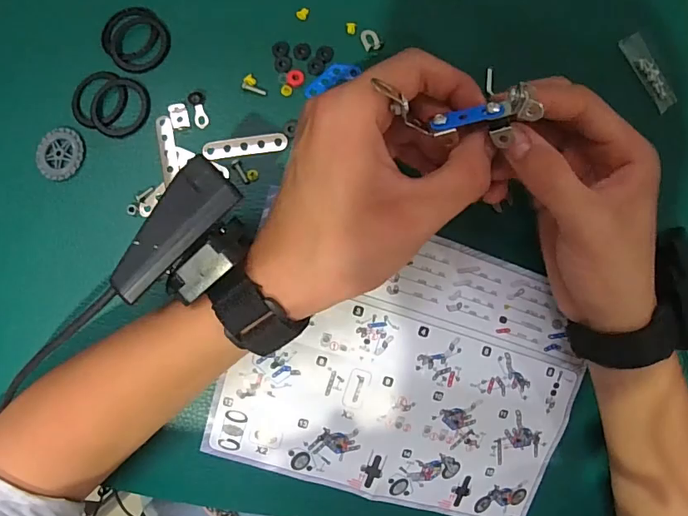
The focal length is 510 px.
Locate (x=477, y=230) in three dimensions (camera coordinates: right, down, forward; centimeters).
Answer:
(8.1, -1.8, 30.5)

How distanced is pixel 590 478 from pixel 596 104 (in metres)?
0.260

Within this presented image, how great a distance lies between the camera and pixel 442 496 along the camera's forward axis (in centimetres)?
31.0

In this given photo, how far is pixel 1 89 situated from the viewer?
0.949ft

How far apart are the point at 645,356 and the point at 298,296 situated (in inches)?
7.41

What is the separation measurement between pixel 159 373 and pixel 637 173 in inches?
9.79

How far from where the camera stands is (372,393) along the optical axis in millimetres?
302

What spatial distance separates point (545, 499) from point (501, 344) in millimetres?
121

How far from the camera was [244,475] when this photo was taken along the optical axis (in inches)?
12.16

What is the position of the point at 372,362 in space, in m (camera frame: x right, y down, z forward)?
(0.017, 0.062, 0.301)

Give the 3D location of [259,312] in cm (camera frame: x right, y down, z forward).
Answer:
(-3.6, 2.3, 21.8)

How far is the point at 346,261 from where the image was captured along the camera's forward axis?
21.5 cm

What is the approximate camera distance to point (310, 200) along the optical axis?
0.697 ft

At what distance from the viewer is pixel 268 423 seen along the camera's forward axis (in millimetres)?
301

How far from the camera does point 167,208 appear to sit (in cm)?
21.2

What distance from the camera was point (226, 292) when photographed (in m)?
0.218

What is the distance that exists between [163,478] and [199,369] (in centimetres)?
12.8
